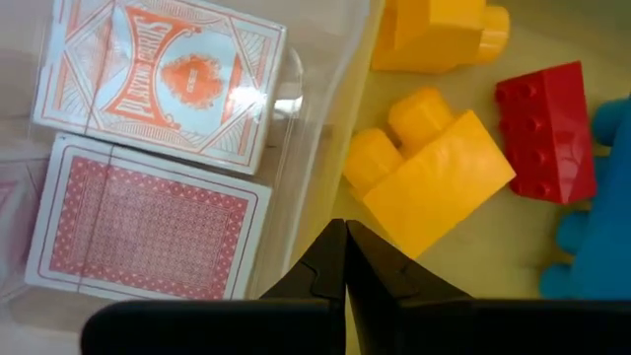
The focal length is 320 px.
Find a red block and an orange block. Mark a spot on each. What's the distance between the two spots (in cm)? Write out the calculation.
Red block: pixel (539, 98), depth ≈ 14.4 cm
Orange block: pixel (424, 196), depth ≈ 13.7 cm
Gap across the image ≈ 7.1 cm
Depth gap = 14.4 - 13.7 = 0.7 cm
Total distance = √(gap across the image² + depth gap²) = √(7.1² + 0.7²) = 7.1 cm
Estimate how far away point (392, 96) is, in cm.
16.4
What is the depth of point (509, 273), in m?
0.187
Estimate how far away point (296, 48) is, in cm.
15.6
